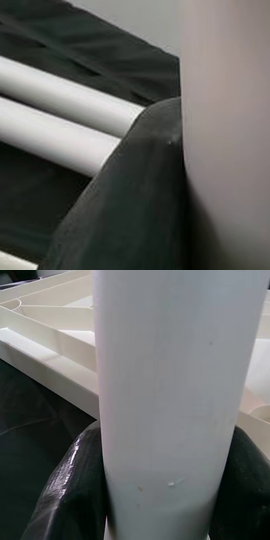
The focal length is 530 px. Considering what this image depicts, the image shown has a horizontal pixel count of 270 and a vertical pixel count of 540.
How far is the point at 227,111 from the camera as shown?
58mm

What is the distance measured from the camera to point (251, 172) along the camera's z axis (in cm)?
6.0

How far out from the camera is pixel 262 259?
66mm

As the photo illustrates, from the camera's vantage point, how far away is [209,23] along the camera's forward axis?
56 mm

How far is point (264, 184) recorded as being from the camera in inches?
2.35

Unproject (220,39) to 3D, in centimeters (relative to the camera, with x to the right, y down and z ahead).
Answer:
(0.9, -1.0, 5.5)

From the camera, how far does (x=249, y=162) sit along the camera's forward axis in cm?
5.9

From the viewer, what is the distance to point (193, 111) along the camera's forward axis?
63 millimetres

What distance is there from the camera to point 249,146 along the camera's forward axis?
0.058m

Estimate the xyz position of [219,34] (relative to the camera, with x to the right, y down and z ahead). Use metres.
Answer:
(0.009, -0.011, 0.055)

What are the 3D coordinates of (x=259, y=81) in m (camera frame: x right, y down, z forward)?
(0.013, -0.005, 0.054)

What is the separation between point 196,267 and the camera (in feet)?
0.245
